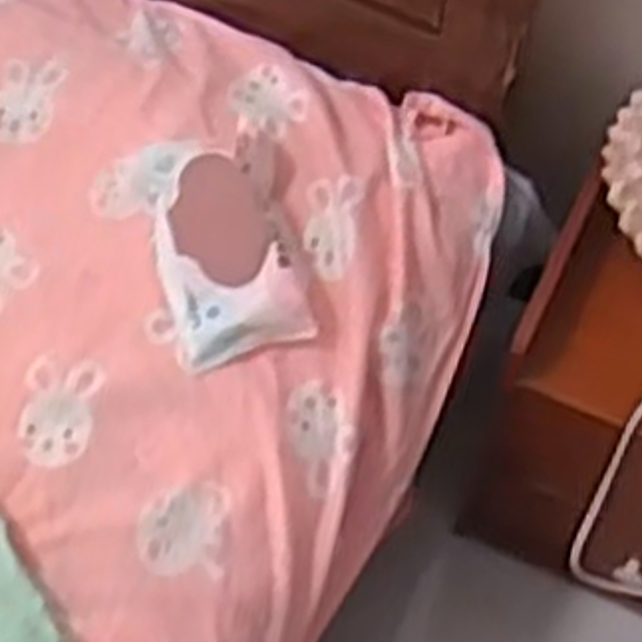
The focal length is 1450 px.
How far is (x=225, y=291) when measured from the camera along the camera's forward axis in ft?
3.453

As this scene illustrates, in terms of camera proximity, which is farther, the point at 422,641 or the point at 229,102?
the point at 422,641

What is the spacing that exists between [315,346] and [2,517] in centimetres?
25.7

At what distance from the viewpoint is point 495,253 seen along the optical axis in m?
1.147

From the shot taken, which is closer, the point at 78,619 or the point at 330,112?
the point at 78,619

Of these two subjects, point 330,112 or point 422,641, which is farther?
point 422,641

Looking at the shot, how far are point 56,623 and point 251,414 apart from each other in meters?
0.205

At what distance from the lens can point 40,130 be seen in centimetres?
115.5

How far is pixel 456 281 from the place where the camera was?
3.668ft

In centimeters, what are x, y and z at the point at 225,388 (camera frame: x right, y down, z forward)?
(-7.0, 4.9, 106.2)

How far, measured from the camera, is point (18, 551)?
984 millimetres

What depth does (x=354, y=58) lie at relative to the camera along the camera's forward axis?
1.180 metres

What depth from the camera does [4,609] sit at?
940 mm

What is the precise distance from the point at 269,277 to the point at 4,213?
0.228 meters

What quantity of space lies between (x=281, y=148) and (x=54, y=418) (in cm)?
27.2

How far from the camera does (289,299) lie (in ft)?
3.446

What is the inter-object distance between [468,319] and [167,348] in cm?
23.7

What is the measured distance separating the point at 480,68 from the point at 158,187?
0.866 feet

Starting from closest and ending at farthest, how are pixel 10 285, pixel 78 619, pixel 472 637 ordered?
pixel 78 619, pixel 10 285, pixel 472 637

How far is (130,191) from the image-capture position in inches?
43.97

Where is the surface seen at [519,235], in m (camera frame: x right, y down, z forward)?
(0.158, -0.069, 1.166)

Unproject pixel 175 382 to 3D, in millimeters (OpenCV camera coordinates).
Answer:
(-107, 45, 1059)

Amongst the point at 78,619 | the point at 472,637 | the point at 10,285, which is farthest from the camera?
the point at 472,637
